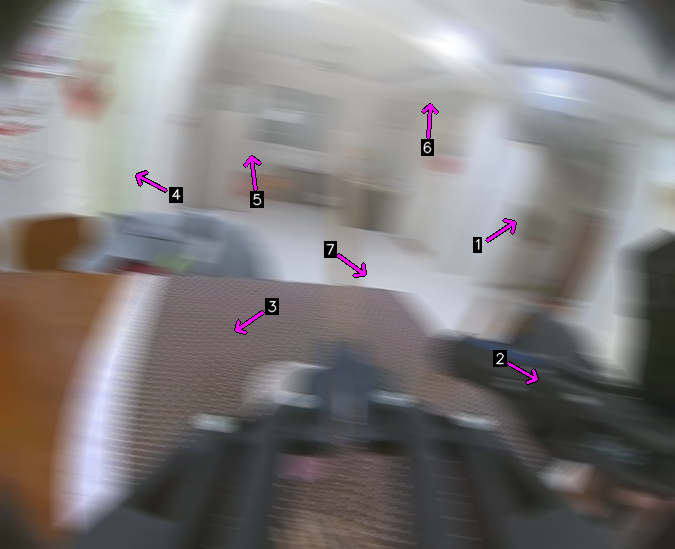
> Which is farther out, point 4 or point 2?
Point 4
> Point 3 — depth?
0.40 m
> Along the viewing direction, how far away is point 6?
3.16 m
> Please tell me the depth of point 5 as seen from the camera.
3.87 m
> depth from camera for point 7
2.55 m
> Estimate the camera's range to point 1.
2.78 m
